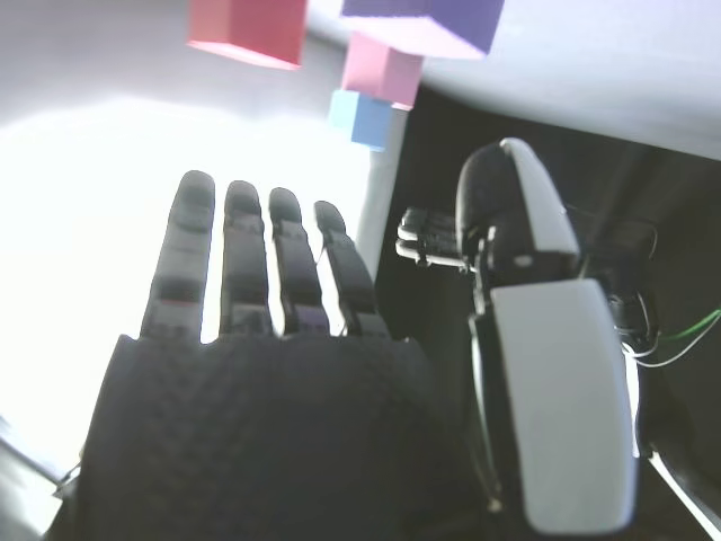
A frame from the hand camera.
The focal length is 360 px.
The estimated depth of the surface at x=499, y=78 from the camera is 47.3 centimeters.
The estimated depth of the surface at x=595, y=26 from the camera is 22.4 centimeters.
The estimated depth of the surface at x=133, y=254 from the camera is 49.1 centimeters.
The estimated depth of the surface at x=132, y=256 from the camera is 49.1 centimeters.
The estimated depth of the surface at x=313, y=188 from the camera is 67.1 centimeters.
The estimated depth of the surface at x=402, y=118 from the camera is 75.7 centimeters.
